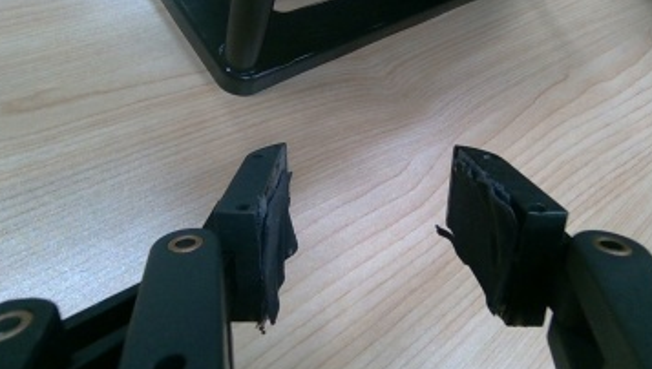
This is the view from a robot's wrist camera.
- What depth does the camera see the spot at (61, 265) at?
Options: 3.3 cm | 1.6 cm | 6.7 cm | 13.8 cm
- 13.8 cm
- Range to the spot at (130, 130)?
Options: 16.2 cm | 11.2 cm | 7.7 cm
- 16.2 cm
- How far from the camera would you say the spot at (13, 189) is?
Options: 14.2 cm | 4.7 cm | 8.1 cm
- 14.2 cm
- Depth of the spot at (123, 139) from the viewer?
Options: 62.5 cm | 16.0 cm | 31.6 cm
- 16.0 cm
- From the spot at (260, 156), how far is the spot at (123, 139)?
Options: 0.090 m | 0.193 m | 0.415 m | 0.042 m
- 0.090 m
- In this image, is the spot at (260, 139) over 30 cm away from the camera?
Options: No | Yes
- No
